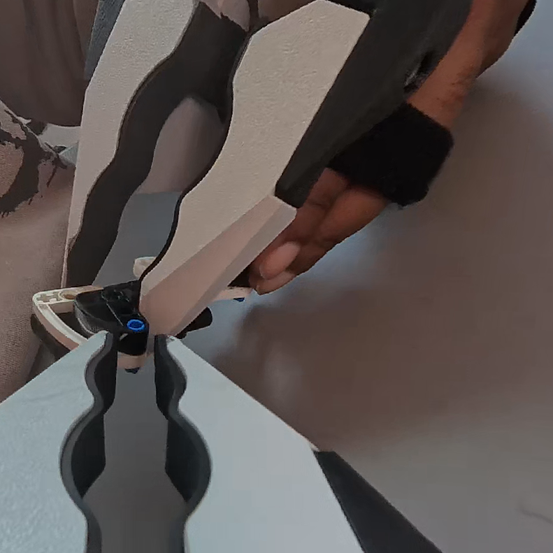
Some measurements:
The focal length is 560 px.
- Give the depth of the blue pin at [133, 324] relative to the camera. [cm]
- Roughly 15.3cm
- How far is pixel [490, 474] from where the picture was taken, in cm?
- Roughly 14.1cm
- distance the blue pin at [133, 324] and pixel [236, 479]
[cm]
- Roughly 7.8cm
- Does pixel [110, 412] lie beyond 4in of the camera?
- Yes
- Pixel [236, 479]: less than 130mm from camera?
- Yes
